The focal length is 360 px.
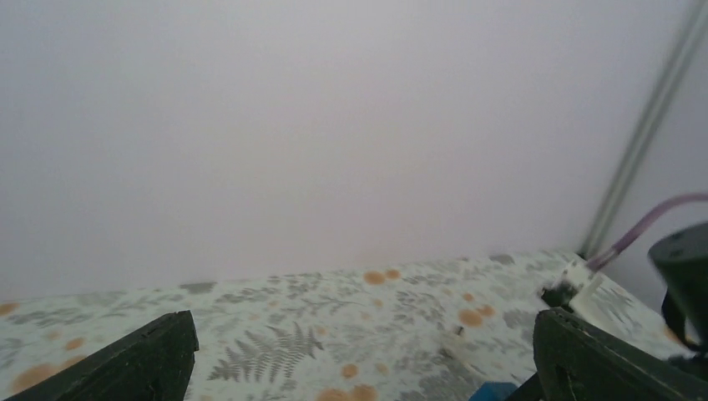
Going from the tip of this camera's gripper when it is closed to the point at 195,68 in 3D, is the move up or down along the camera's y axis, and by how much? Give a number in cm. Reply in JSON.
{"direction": "up", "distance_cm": 20.4}

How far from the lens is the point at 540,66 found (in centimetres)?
60.2

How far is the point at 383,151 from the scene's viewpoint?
1.955ft

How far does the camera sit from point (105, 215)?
1.707ft

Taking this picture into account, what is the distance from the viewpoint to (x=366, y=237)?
670mm

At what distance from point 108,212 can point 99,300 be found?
148mm

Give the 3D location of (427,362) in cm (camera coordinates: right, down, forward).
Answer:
(10.4, 23.4, 51.5)

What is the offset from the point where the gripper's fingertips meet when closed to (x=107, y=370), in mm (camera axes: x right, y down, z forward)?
(-47, -4, -30)

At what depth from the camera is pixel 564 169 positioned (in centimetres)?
72.9

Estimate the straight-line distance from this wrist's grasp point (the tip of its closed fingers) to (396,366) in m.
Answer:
0.461

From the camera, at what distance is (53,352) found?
1.535 ft

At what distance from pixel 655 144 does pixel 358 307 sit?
667 millimetres

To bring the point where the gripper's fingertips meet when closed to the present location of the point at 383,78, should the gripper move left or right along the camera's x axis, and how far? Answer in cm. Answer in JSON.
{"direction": "right", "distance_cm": 4.0}

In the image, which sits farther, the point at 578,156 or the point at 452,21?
the point at 578,156

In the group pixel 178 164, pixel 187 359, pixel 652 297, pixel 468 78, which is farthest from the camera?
pixel 652 297

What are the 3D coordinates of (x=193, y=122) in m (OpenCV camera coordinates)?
(-0.223, -0.106, 0.494)

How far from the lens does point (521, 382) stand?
50.3 cm

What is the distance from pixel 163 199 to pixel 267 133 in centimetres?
18.3

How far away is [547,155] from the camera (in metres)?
0.698

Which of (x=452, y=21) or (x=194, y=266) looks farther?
(x=194, y=266)

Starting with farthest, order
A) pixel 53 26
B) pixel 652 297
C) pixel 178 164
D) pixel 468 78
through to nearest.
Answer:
1. pixel 652 297
2. pixel 468 78
3. pixel 178 164
4. pixel 53 26

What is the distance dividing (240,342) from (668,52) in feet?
2.944

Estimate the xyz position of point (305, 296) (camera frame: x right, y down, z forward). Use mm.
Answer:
(-85, 165, 611)

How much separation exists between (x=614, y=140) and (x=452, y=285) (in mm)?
448

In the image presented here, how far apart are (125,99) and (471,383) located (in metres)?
0.592

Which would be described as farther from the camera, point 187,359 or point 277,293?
point 277,293

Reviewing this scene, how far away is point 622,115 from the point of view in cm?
70.4
